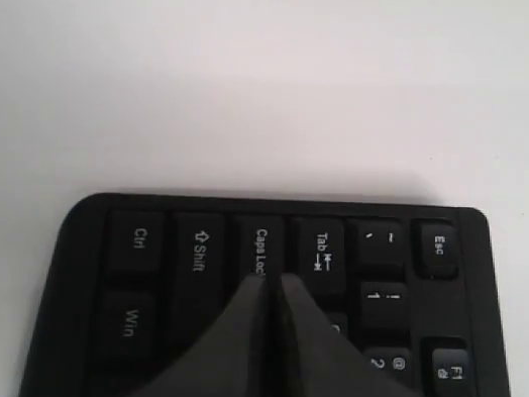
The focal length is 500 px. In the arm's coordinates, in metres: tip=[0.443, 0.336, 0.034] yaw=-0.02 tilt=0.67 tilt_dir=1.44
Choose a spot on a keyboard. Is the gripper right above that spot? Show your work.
Keyboard: at (147, 268)
Where the gripper would land: (252, 341)
Offset right in the picture ≈ -0.033 m
Offset up in the picture ≈ 0.019 m
Picture right, in the arm's axes = (cos(yaw), sin(yaw)) = (cos(-0.02), sin(-0.02)) = (1.000, -0.020)
Picture up, in the arm's axes = (-sin(yaw), cos(yaw)) = (0.020, 1.000)
Move = offset right · picture right + offset up · picture up = -0.033 · (1.000, -0.020) + 0.019 · (0.020, 1.000) = (-0.033, 0.020) m
New position = tip + move = (0.443, 0.336) + (-0.033, 0.020) = (0.410, 0.356) m
Length of the move = √((-0.033)² + 0.020²) = 0.039 m
Lined up (within 0.02 m)? 0.039 ≥ 0.02, so no
